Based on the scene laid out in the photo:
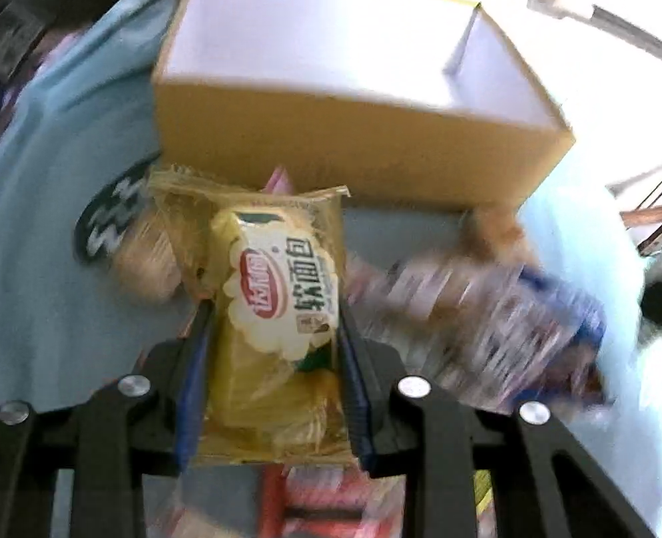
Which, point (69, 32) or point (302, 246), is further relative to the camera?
point (69, 32)

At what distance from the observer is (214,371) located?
104 millimetres

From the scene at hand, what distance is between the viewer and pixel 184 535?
189 mm

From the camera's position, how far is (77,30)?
0.357 m

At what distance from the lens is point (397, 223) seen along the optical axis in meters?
0.348

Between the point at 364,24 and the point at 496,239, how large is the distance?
0.281m

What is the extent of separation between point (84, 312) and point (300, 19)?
1.215 feet

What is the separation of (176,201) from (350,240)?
20.9cm

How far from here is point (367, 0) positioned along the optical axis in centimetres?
37.7

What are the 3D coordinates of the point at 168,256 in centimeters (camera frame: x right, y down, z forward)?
(-10.6, -0.6, 25.6)

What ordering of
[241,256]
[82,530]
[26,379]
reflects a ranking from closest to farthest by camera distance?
[82,530] → [241,256] → [26,379]

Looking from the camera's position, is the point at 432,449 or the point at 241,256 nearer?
the point at 432,449

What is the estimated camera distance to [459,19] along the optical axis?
0.401m

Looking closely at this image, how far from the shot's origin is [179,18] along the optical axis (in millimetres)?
258

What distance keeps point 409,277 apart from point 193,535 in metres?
0.198

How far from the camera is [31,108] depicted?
0.299 m

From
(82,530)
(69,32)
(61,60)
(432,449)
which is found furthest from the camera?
(69,32)

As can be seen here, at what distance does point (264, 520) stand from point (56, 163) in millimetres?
337

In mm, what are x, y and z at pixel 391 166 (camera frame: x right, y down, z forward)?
(46, -75, 299)

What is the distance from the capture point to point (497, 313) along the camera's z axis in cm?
22.7

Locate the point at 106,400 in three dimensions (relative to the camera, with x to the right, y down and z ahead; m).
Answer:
(-0.042, 0.028, 0.069)

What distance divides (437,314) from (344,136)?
131 millimetres

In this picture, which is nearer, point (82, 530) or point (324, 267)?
point (82, 530)
